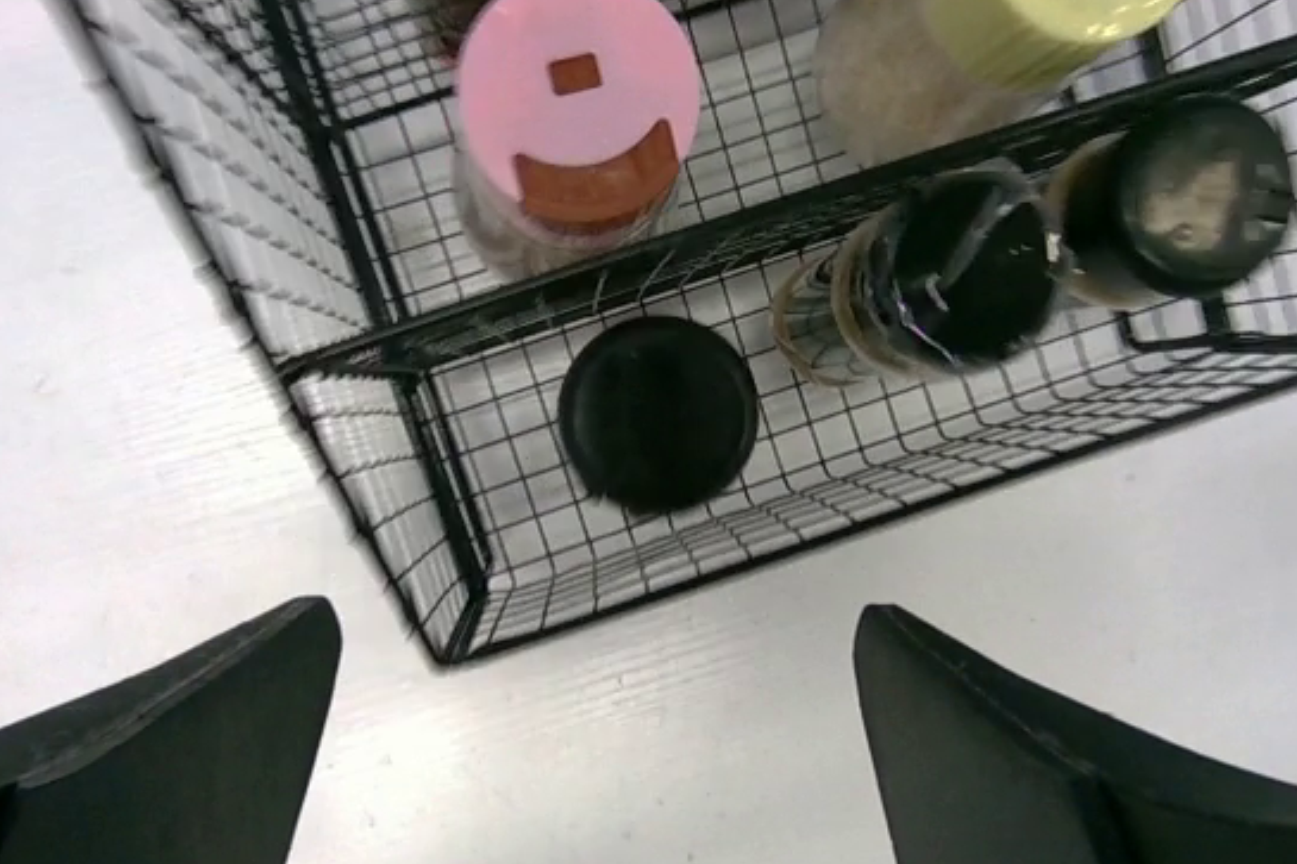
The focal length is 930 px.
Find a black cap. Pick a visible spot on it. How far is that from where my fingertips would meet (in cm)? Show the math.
Where the fingertips would meet: at (596, 618), depth ≈ 14.9 cm
Black cap: at (658, 396), depth ≈ 18.4 cm
Ahead = object depth − fingertip depth = 18.4 − 14.9 = 3.5 cm
Right of the fingertips ≈ 1.1 cm
Down from the fingertips ≈ -4.0 cm
Straight-line distance = √(ahead² + right² + down²) = √(3.5² + 1.1² + (-4.0)²) = 5.4 cm
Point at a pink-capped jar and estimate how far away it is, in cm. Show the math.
Pixel: (579, 70)
Opposite edges: (460, 122), (696, 122)
Span in pixels = 696 − 460 = 236 px
Physical span ≈ 4.4 cm
Distance from the camera = focal length × physical span ÷ span in pixels = 930 × 4.4 ÷ 236 = 17.3 cm
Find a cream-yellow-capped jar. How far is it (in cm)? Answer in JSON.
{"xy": [965, 22], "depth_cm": 19.4}
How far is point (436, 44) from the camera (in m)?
0.279
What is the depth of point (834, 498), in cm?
31.0
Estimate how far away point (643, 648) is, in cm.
33.8
